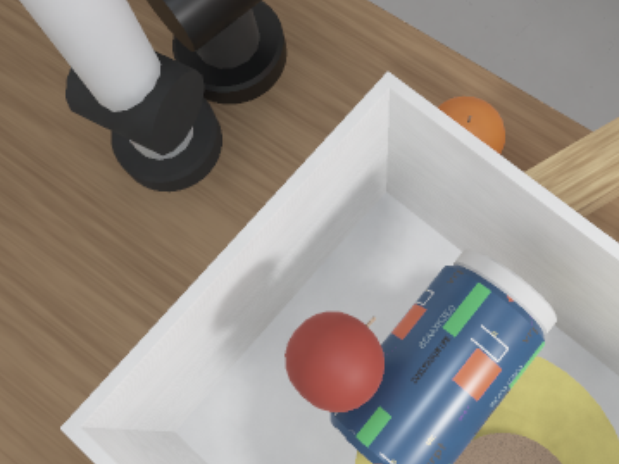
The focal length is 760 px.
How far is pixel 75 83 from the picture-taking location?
603 millimetres

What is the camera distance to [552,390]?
0.584 metres

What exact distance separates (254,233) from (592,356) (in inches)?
13.52

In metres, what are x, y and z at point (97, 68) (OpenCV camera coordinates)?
(-0.146, -0.113, 0.530)

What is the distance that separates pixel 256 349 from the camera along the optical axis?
0.676m

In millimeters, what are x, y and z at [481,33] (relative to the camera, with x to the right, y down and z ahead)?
(343, -395, 1492)

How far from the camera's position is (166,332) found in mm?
466

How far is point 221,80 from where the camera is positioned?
2.341ft

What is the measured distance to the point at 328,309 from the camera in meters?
0.680

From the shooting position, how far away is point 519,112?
2.351 feet

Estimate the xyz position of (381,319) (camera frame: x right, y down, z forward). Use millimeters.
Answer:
(64, 78, 673)

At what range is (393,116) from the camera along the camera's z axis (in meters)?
0.532

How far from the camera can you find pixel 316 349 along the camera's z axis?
1.516 ft
